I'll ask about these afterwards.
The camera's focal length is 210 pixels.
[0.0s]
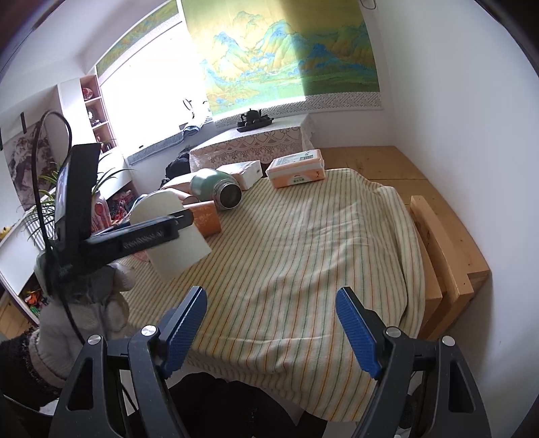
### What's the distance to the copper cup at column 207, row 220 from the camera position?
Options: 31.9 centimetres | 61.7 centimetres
31.9 centimetres

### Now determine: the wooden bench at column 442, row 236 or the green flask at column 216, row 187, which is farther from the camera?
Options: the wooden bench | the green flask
the green flask

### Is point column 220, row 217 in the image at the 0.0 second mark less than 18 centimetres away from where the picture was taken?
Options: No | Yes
No

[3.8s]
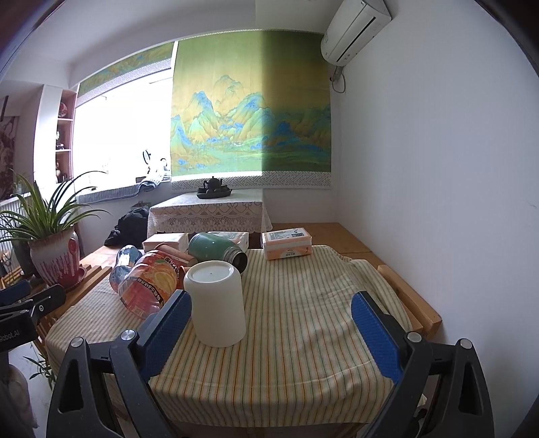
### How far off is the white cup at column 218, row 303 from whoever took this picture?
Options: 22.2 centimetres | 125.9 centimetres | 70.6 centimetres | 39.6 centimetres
22.2 centimetres

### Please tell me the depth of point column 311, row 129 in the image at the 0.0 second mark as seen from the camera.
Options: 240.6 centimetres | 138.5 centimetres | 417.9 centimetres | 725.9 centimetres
138.5 centimetres

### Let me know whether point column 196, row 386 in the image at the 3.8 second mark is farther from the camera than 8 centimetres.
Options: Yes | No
Yes

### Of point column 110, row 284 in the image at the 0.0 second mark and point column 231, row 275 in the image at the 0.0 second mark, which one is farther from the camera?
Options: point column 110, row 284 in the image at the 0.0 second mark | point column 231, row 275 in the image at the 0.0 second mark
point column 231, row 275 in the image at the 0.0 second mark

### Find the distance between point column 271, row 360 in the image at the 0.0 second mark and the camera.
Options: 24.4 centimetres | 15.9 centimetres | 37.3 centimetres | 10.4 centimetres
15.9 centimetres

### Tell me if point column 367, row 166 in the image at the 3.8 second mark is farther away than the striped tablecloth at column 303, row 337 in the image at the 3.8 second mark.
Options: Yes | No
Yes

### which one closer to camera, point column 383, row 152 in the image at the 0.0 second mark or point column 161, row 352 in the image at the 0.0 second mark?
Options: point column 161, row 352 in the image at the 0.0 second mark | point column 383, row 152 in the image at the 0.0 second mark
point column 161, row 352 in the image at the 0.0 second mark

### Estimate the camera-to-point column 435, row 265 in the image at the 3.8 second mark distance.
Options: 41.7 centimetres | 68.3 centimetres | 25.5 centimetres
68.3 centimetres

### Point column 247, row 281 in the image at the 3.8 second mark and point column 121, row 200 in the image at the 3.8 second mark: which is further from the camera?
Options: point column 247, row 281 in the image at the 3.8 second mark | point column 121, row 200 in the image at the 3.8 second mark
point column 121, row 200 in the image at the 3.8 second mark

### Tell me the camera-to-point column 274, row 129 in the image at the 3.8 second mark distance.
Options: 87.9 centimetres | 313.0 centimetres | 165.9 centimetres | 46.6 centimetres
165.9 centimetres

